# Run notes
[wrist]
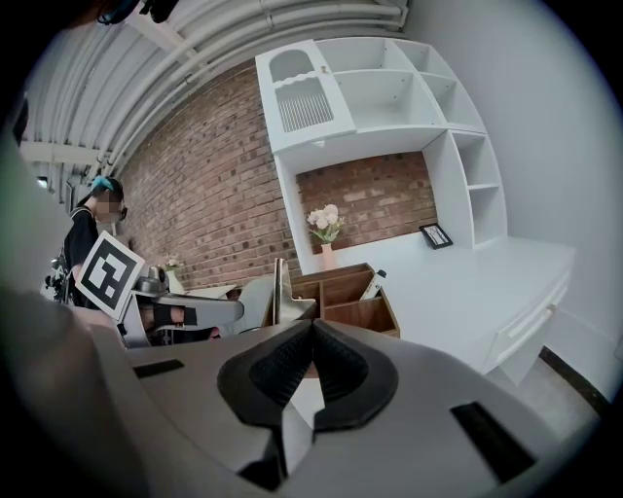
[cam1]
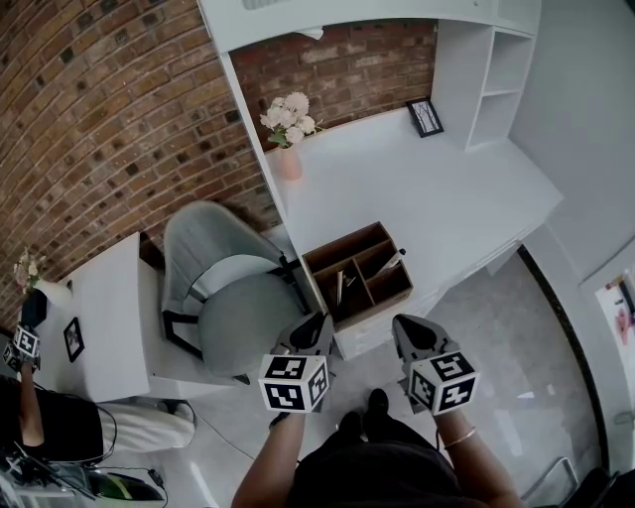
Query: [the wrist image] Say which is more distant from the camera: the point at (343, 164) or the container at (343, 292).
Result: The point at (343, 164)
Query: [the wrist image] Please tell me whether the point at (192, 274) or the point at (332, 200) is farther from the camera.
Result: The point at (192, 274)
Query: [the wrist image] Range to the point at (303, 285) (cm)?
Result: 26.8 cm
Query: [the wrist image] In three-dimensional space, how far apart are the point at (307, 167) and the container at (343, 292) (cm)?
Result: 61.5 cm
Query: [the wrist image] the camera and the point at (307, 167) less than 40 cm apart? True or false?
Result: False
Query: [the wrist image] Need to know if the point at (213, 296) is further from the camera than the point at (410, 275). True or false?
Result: True
